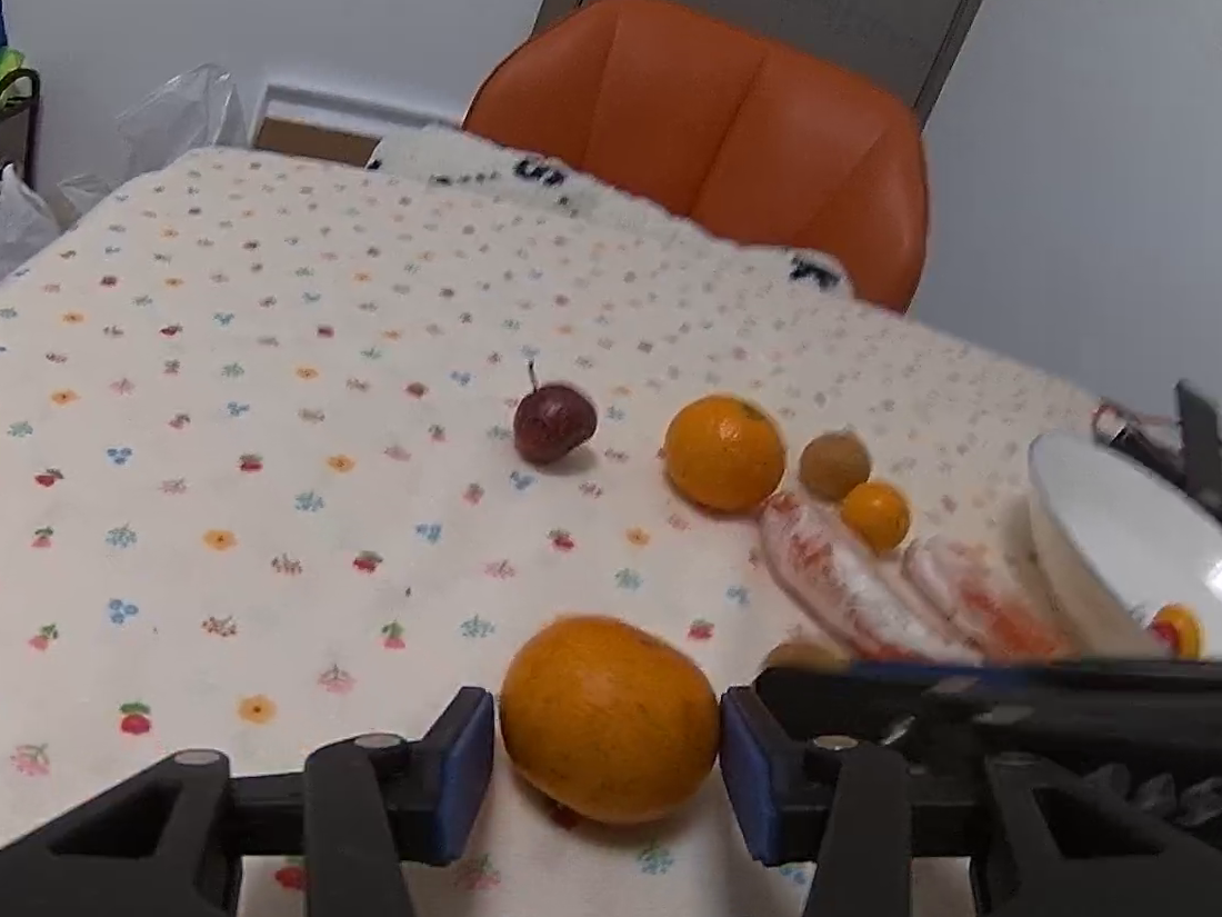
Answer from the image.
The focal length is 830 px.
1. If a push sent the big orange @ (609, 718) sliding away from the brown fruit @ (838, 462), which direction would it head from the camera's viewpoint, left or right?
Left
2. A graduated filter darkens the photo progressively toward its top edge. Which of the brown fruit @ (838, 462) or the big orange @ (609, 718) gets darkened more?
The brown fruit
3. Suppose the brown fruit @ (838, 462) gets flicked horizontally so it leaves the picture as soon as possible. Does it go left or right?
Right
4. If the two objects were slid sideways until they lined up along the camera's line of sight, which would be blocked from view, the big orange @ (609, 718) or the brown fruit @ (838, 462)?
The brown fruit
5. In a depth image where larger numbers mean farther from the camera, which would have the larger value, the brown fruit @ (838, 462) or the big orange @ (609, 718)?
The brown fruit
